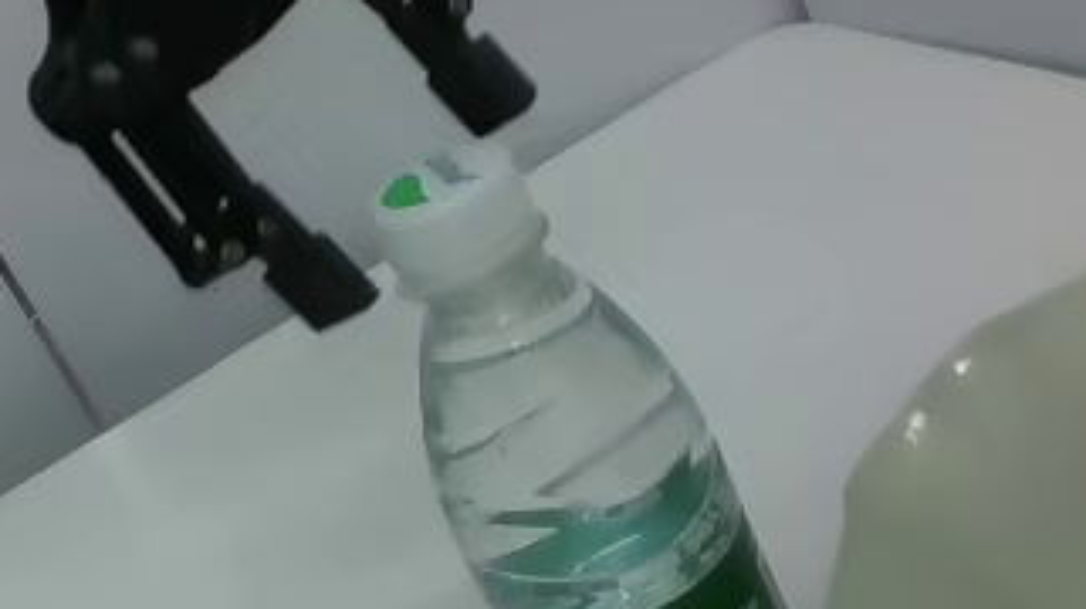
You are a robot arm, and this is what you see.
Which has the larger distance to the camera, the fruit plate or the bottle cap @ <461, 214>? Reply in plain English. Seen from the camera, of the fruit plate and the bottle cap @ <461, 214> the further one is the fruit plate.
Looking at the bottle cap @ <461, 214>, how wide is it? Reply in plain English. The width across the bottle cap @ <461, 214> works out to 0.031 metres.
